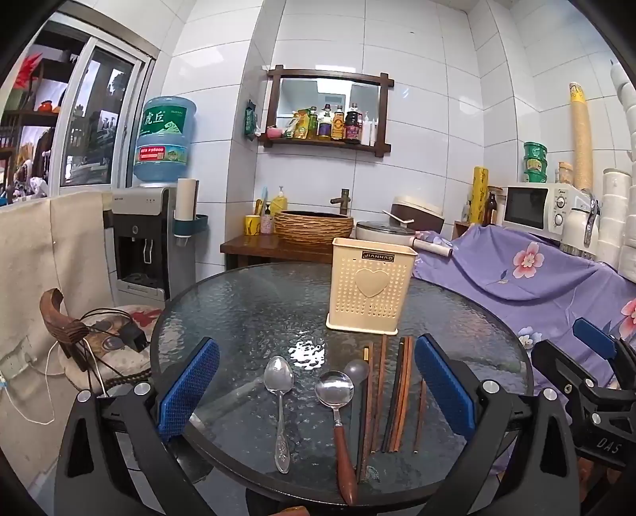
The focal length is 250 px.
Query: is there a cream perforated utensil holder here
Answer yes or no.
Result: Yes.
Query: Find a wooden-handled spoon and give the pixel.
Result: column 335, row 401
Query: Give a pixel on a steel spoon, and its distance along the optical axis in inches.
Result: column 280, row 401, 9.9 inches
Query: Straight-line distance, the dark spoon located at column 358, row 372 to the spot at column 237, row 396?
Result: The spot at column 237, row 396 lies at a distance from the dark spoon located at column 358, row 372 of about 6.2 inches.
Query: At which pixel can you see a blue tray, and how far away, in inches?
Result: This photo doesn't show any blue tray.
